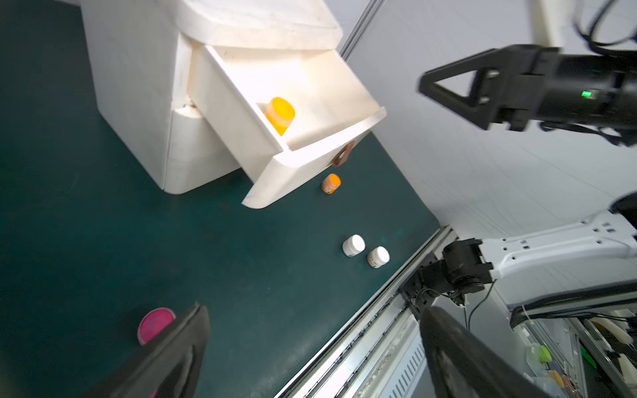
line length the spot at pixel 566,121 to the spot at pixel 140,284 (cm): 45.9
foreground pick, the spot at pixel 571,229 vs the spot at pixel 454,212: spot at pixel 571,229
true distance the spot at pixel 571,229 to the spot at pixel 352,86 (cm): 43.2
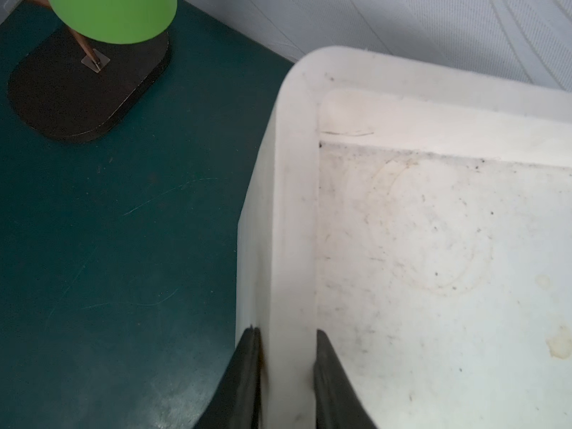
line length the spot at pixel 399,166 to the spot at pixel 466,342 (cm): 9.0
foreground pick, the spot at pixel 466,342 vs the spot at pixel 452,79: spot at pixel 452,79
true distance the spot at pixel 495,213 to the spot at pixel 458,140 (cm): 4.8
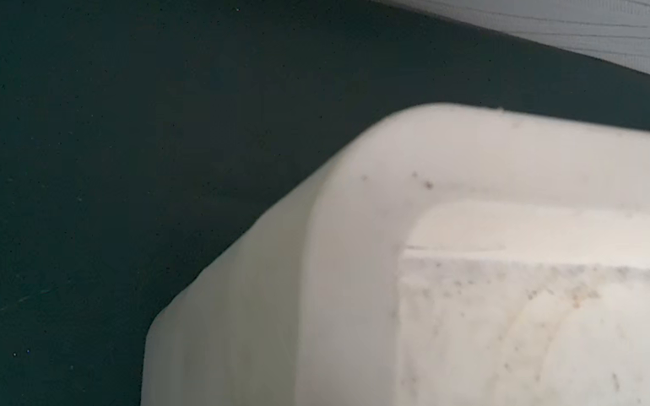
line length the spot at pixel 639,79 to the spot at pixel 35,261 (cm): 49.9
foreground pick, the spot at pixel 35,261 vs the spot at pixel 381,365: spot at pixel 381,365
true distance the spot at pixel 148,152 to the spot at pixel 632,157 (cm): 29.7
